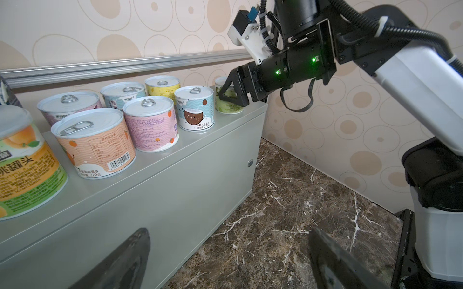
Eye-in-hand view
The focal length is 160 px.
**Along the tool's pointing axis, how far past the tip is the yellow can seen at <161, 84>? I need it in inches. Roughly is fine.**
12 in.

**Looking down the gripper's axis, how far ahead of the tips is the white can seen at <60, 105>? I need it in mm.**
183 mm.

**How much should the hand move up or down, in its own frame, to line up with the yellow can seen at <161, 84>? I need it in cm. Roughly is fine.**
4 cm up.

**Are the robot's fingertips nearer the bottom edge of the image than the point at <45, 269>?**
No.

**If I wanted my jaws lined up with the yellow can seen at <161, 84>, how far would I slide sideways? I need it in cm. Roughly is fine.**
14 cm left.

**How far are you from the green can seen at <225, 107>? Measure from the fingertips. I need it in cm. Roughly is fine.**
31 cm.

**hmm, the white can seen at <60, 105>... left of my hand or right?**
Left.

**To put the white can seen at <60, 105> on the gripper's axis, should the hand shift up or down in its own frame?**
Up.

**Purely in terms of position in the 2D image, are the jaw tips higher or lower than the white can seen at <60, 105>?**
Lower.

